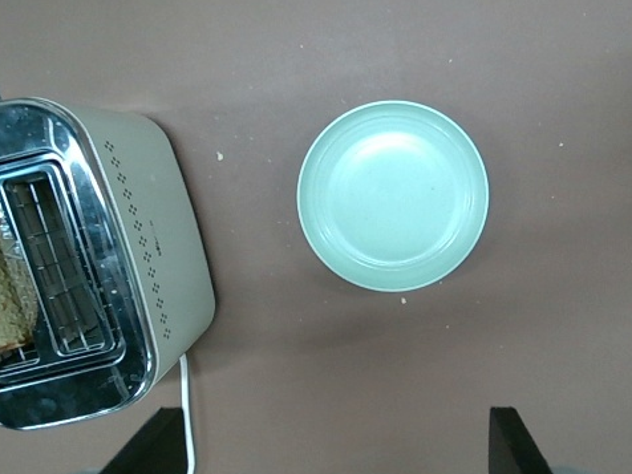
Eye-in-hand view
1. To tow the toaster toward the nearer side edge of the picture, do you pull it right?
no
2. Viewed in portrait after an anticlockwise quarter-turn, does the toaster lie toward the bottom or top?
bottom
